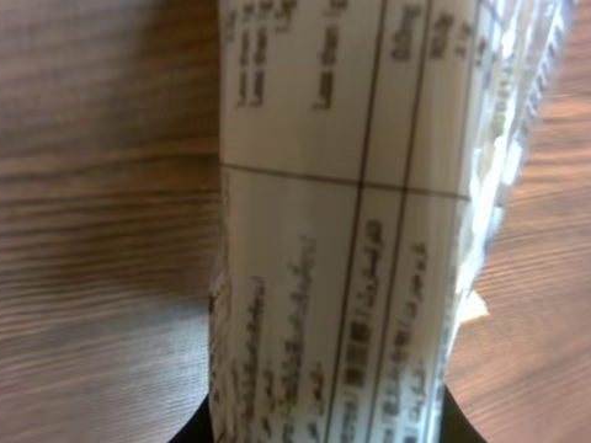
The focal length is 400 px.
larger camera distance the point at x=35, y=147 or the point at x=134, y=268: the point at x=134, y=268
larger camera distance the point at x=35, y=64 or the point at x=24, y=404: the point at x=24, y=404
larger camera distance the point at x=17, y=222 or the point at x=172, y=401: the point at x=172, y=401
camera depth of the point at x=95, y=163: 16 centimetres
